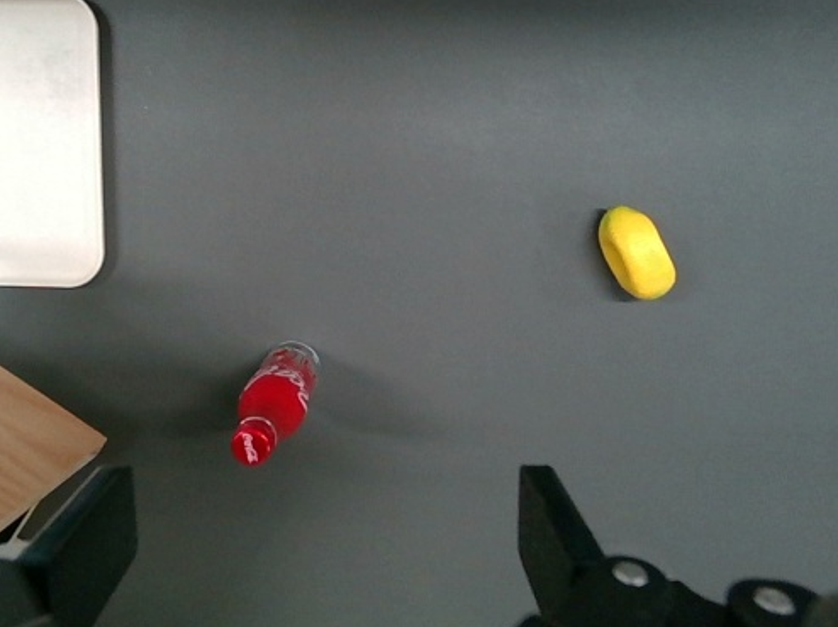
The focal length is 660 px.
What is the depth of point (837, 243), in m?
0.591
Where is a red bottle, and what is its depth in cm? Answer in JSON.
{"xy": [275, 397], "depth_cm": 49.4}
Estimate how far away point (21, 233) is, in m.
0.618
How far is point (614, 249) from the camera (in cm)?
56.3
